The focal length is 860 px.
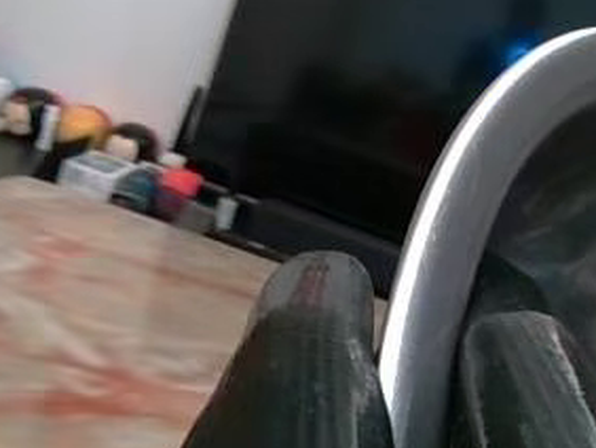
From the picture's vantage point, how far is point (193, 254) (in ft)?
2.816

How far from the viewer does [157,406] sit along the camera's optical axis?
507 mm

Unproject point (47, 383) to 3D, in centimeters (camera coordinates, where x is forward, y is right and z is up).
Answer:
(49.6, -14.3, -9.1)

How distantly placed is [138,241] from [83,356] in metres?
0.307

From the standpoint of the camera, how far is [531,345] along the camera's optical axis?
0.073 m

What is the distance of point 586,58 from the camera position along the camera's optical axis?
0.367ft

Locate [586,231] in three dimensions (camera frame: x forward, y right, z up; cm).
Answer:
(14.8, 5.0, -0.1)

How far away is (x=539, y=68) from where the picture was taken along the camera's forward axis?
0.106 meters

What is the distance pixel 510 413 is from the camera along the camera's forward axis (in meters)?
0.068

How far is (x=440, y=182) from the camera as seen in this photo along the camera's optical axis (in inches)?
3.57

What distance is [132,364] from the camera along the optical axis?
21.83 inches

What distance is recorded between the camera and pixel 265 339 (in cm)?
7.3

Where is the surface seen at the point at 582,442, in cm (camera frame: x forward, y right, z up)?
(6.5, 2.2, -1.7)
